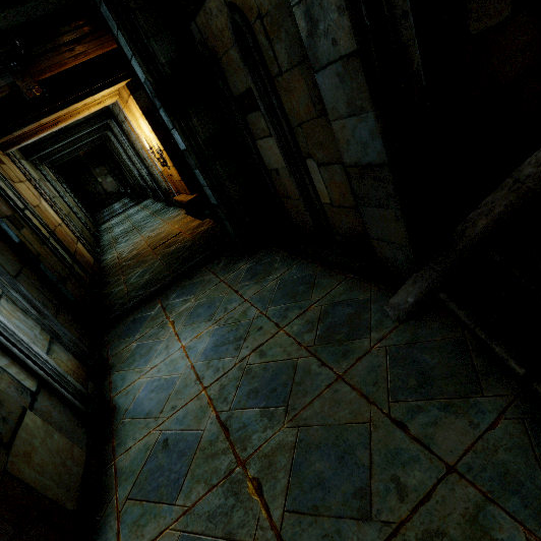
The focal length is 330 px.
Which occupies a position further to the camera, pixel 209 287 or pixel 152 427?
pixel 209 287

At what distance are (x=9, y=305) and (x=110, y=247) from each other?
8.86 metres

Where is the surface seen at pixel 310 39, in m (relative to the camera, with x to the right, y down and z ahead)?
(0.27, -1.53, 2.22)

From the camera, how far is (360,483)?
179 cm

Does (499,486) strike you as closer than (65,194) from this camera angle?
Yes

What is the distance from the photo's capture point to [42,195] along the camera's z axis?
8828 millimetres

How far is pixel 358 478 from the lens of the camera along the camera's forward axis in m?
1.82

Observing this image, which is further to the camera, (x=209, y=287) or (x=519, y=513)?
(x=209, y=287)

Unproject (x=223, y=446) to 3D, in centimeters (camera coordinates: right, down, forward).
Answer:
(-35, 134, 242)

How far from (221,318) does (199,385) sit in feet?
3.33

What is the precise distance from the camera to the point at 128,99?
837 centimetres

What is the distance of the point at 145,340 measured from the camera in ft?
14.5

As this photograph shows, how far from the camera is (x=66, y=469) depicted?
242 cm

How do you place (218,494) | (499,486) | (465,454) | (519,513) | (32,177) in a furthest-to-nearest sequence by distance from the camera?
(32,177) → (218,494) → (465,454) → (499,486) → (519,513)

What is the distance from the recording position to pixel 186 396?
309cm

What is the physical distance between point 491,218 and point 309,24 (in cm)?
181

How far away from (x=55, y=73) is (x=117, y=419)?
22.4 ft

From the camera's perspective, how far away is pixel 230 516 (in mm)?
1967

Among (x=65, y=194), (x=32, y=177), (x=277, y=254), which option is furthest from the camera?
(x=65, y=194)

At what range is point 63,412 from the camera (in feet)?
9.27

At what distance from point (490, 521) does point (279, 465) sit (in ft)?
3.85

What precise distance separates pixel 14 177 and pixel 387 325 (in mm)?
8580

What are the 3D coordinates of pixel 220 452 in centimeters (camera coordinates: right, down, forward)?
(-37, 136, 239)
